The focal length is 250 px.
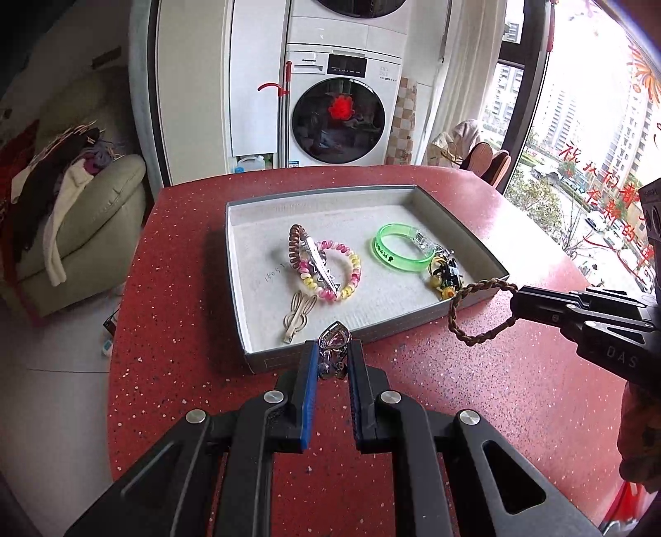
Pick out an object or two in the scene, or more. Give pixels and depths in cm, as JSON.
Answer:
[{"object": "beige clip", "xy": [298, 315], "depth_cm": 22.3}]

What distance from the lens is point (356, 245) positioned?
0.988 feet

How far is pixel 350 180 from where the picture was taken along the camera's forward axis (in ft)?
1.442

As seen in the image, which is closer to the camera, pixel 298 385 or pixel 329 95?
pixel 298 385

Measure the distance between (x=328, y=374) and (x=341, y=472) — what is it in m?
0.091

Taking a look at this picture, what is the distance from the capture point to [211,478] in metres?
0.050

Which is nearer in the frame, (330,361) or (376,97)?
(330,361)

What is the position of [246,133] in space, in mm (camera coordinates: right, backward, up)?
(-441, -1084, 756)

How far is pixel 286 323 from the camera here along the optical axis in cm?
21.9

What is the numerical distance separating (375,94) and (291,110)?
1.438 ft

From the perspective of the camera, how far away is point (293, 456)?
0.148 metres

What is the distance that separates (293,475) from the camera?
138mm

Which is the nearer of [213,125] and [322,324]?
[322,324]

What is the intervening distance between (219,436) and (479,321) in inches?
10.46

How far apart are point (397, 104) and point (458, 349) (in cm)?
143.7

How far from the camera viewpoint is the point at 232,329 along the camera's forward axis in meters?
0.215

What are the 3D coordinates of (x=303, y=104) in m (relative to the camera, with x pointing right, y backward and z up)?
(-0.146, -1.008, 0.859)

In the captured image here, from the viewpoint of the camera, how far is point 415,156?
145.8cm
